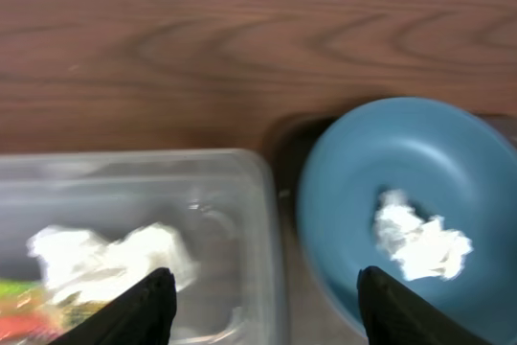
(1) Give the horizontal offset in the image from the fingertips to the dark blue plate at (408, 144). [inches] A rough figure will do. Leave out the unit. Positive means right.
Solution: 5
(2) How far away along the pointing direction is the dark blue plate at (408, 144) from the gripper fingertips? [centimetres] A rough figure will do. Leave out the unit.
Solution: 20
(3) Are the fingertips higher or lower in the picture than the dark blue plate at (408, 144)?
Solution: lower
